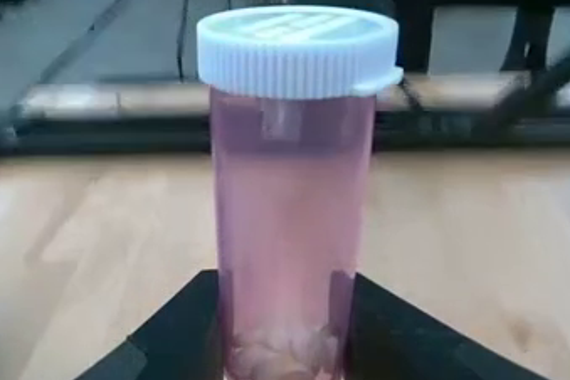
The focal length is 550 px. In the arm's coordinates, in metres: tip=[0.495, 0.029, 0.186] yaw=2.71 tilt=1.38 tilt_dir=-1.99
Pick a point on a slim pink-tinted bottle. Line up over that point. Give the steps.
Slim pink-tinted bottle: pixel (298, 69)
Going straight down, the gripper lands at: (283, 298)
Error right in the picture ~ 0.002 m
Error up in the picture ~ -0.022 m (measured parallel to the ground, though from here the point appears above the landing spot)
Picture right, in the arm's axes = (cos(yaw), sin(yaw)) = (cos(2.71), sin(2.71)) = (-0.908, 0.418)
Picture up, in the arm's axes = (-sin(yaw), cos(yaw)) = (-0.418, -0.908)
Move = error right * picture right + error up * picture up = 0.002 * (-0.908, 0.418) + (-0.022) * (-0.418, -0.908) = (0.007, 0.021) m
Target = tip + move = (0.495, 0.029) + (0.007, 0.021) = (0.502, 0.050) m
Length of the move = sqrt(0.007**2 + 0.021**2) = 0.022 m
Lined up to begin with (within 0.02 m)? 0.022 >= 0.02, so no
